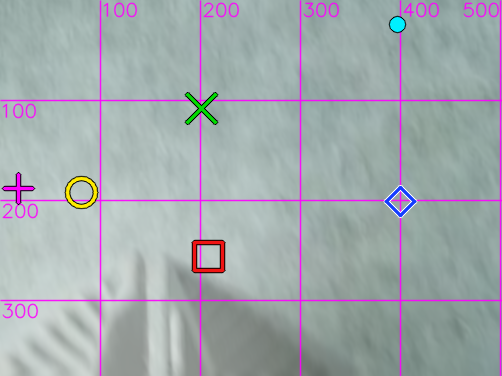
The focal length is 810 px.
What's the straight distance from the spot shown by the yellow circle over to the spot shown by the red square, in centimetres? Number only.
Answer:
4
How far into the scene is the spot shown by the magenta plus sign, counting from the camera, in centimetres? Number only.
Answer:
21
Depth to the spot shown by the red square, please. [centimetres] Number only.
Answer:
21
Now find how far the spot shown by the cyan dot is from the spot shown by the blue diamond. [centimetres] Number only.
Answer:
6
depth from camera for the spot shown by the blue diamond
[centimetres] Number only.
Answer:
22
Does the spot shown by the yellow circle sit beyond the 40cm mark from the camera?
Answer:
No.
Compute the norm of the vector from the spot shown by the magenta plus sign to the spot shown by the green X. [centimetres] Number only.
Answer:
5
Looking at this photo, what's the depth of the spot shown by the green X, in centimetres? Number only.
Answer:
22
